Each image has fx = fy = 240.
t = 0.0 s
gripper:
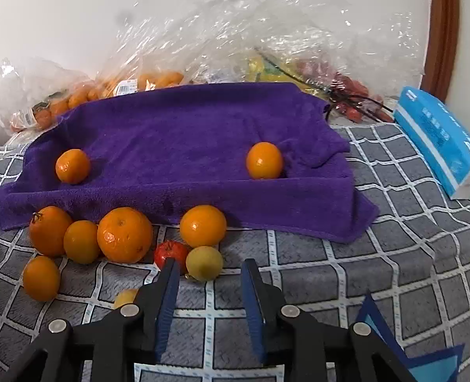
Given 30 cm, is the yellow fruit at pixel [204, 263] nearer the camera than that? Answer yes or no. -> yes
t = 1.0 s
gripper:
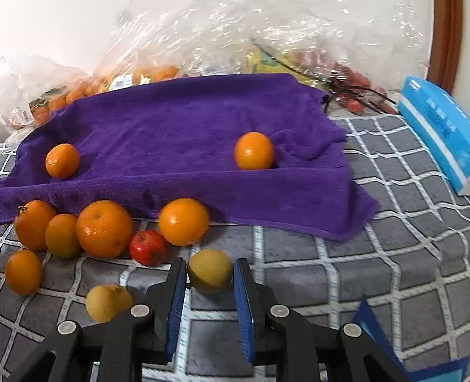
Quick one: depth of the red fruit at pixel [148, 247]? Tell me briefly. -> 14.3 cm from the camera.
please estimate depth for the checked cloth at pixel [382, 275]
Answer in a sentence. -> That's 11.9 cm.
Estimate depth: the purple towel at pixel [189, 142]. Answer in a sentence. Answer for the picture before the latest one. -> I'd estimate 26.9 cm.
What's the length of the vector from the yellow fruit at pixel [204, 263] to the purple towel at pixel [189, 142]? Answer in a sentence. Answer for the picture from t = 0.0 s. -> I'd say 16.3 cm.
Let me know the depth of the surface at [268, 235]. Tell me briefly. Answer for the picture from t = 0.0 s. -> Looks like 18.1 cm.
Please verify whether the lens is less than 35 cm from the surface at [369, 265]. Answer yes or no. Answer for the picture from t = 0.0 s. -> yes
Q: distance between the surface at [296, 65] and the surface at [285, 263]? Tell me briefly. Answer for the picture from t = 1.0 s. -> Around 28.3 cm, point to point.
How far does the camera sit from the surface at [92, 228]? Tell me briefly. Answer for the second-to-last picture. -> Maybe 15.7 cm.
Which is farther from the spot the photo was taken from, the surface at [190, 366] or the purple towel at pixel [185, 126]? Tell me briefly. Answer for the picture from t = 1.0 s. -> The purple towel at pixel [185, 126], I'd say.
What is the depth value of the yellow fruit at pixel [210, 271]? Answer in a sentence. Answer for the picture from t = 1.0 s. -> I'd say 11.2 cm.
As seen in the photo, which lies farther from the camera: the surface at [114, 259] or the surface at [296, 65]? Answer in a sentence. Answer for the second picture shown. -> The surface at [296, 65], it's more distant.
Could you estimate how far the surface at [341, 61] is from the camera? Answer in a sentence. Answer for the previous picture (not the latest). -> It's roughly 31.1 cm from the lens.
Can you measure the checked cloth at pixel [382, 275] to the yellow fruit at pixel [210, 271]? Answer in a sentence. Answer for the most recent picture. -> I get 10.2 cm.
